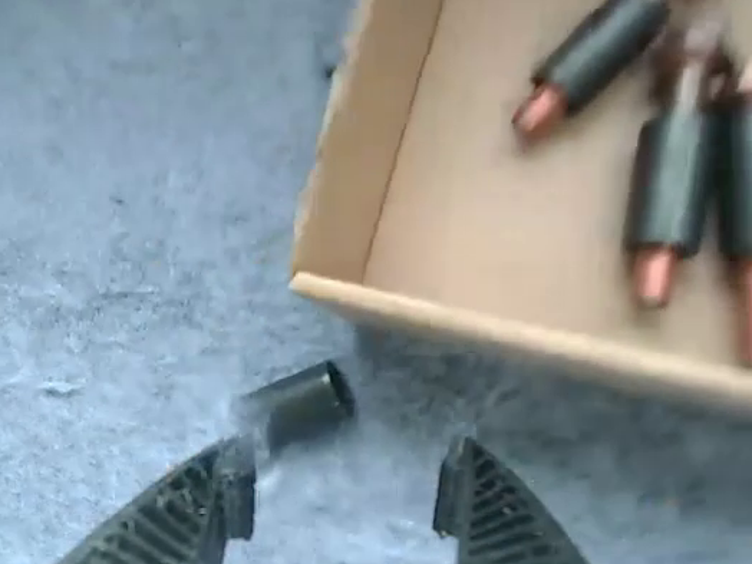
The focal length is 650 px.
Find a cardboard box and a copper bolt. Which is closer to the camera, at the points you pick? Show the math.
Cardboard box: pixel (434, 230), depth ≈ 19.7 cm
Copper bolt: pixel (655, 264), depth ≈ 16.4 cm
Compare the depths: 16.4 < 19.7
Closer: copper bolt
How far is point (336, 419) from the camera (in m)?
0.193
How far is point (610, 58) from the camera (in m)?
0.173
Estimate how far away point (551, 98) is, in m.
0.179
